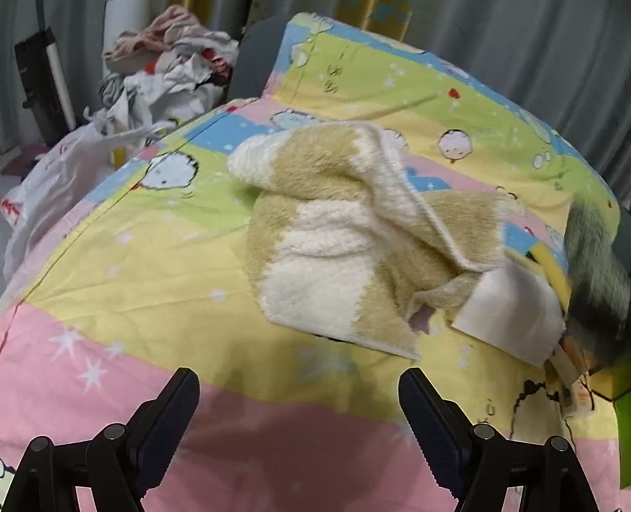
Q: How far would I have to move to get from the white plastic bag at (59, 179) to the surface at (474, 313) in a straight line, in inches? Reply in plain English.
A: Straight-line distance, the white plastic bag at (59, 179) to the surface at (474, 313): 21.1 in.
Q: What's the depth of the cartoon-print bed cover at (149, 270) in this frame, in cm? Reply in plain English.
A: The camera sees the cartoon-print bed cover at (149, 270) at a depth of 18.4 cm.
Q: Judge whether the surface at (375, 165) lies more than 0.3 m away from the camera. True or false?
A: False.
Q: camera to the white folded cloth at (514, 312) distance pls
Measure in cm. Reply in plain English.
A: The camera sees the white folded cloth at (514, 312) at a depth of 20.3 cm.
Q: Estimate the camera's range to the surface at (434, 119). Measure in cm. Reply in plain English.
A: Looking through the camera, the surface at (434, 119) is about 50.4 cm away.
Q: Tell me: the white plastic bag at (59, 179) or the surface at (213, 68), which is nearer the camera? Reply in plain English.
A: Of the white plastic bag at (59, 179) and the surface at (213, 68), the lower depth value goes to the white plastic bag at (59, 179).
